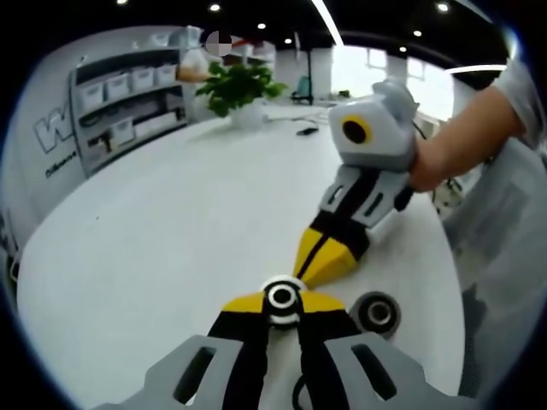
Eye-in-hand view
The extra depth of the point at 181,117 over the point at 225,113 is 160.2 cm.
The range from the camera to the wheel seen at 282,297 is 12.7 cm.
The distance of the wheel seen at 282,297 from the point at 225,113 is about 70.6 cm.
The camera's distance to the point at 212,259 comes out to 17.4 cm.
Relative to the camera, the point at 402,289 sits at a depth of 13.0 cm.
